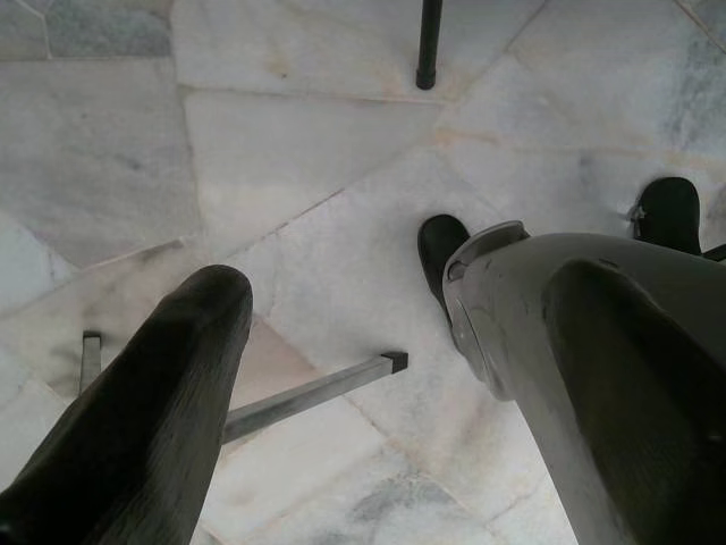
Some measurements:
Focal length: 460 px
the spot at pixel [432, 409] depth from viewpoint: 23.9 in
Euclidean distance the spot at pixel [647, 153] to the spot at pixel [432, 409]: 16.7 in
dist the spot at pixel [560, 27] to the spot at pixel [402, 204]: 11.3 in
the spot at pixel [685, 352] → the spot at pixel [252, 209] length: 22.2 in
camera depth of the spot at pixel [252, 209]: 23.2 in
